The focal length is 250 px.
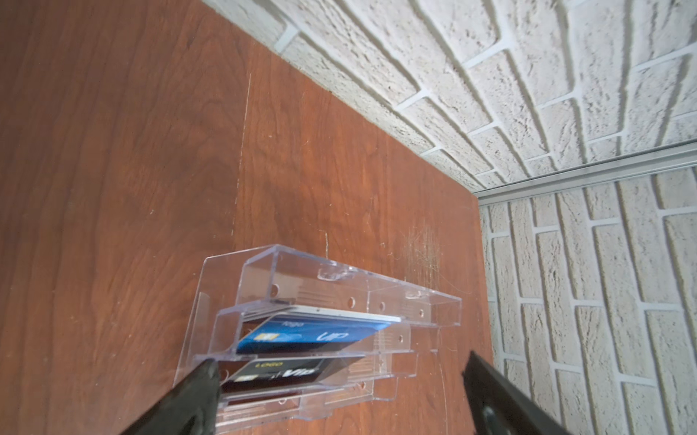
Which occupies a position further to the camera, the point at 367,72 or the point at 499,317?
the point at 499,317

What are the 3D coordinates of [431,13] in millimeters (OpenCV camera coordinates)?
(79, -184, 247)

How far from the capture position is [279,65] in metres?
0.255

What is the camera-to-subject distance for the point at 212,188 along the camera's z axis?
18.8 cm

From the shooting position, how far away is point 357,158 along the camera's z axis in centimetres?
32.3

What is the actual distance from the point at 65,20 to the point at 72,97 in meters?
0.044

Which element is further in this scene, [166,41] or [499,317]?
[499,317]

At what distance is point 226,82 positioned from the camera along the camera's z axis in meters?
0.211

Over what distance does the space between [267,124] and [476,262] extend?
20.64 inches

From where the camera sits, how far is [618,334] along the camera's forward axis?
476 millimetres

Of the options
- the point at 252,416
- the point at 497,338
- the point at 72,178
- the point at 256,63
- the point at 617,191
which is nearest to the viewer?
the point at 72,178

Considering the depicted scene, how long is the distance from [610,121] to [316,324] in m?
0.540

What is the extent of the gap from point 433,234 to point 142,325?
40.4 centimetres

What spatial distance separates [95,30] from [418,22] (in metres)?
0.258

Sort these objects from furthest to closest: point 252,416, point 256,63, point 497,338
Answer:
point 497,338, point 256,63, point 252,416

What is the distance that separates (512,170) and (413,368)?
1.487 ft

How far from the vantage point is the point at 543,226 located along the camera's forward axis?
0.586 metres

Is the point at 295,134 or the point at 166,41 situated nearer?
the point at 166,41

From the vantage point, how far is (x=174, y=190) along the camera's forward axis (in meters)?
0.169

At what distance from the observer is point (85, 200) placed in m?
0.138

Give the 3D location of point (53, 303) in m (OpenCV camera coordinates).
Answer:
(-0.151, 0.041, 0.123)

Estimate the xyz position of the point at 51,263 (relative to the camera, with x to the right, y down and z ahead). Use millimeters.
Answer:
(-153, 22, 124)

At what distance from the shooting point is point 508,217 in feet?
2.092
